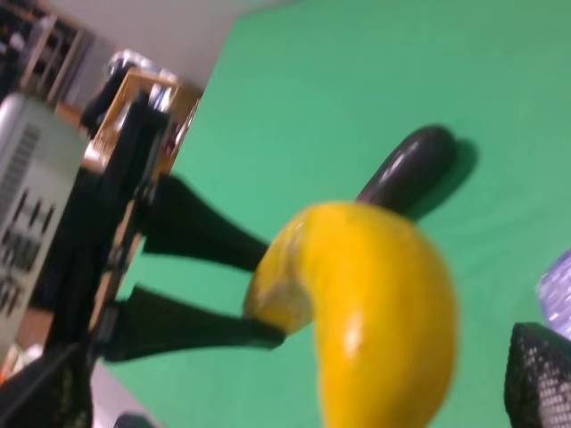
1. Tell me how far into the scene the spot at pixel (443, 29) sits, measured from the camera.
Depth: 0.566 m.
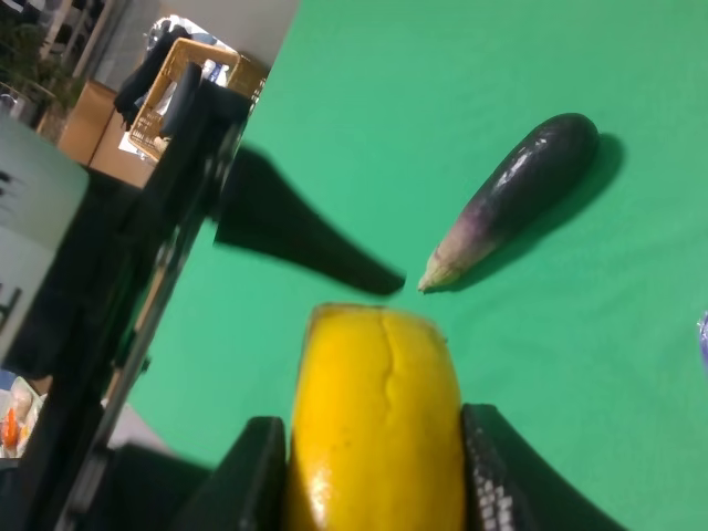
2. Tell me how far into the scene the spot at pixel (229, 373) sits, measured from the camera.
Depth: 0.750 m.
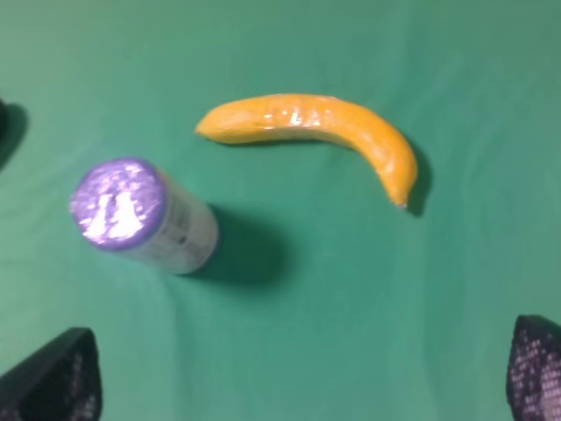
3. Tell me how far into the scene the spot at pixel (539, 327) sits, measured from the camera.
Depth: 0.109 m.
